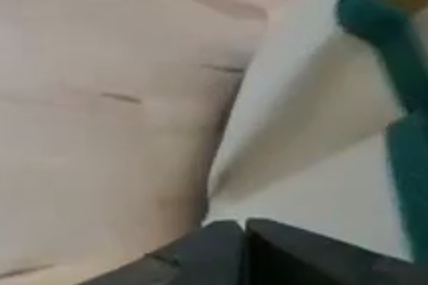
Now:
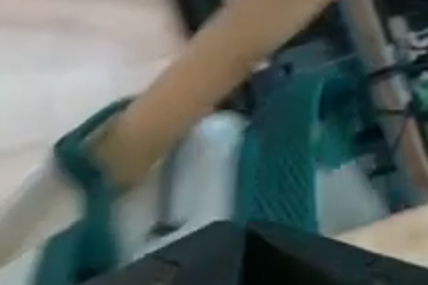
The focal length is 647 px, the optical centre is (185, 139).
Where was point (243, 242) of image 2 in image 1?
on the gripper
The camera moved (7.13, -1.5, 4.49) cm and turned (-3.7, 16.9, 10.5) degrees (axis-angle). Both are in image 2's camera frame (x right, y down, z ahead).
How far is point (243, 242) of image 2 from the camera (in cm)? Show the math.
In image 1: it moves with the camera, so can't triangulate
Depth by eye: about 9.3 cm
